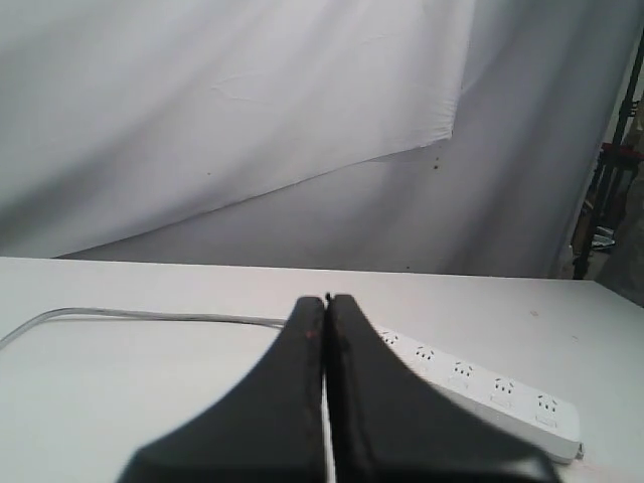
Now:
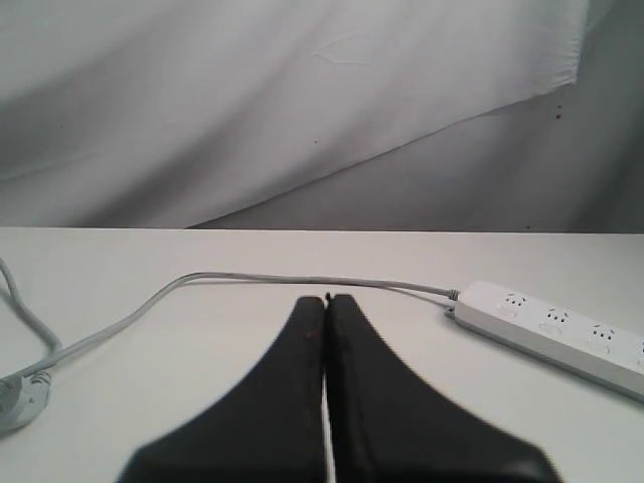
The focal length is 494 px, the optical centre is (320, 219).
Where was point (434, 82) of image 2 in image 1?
[327, 126]
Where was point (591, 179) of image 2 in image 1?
[461, 225]
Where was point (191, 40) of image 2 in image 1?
[78, 59]
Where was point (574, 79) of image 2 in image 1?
[449, 135]
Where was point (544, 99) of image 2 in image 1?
[424, 150]
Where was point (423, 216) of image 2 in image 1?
[312, 253]
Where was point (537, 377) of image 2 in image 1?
hidden
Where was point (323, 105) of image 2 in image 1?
[218, 138]
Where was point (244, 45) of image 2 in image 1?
[136, 70]
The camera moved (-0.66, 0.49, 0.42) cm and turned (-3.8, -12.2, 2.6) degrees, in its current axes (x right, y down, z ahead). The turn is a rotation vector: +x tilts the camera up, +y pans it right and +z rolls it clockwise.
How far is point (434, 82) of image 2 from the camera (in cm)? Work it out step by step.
Match in image 1: (327, 126)
Lens distortion: small
Without the rotation = (327, 126) rotated by (3.8, 12.2, -2.6) degrees = (430, 86)
Disparity in x = 430 − 434 = -4 px, too small to triangulate
Estimated depth ≈ 97.2 cm
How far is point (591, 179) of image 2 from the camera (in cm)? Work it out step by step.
Match in image 1: (461, 225)
Lens distortion: small
Without the rotation = (461, 225) rotated by (3.8, 12.2, -2.6) degrees = (584, 182)
Disparity in x = 584 − 591 = -7 px, too small to triangulate
Estimated depth ≈ 112.3 cm
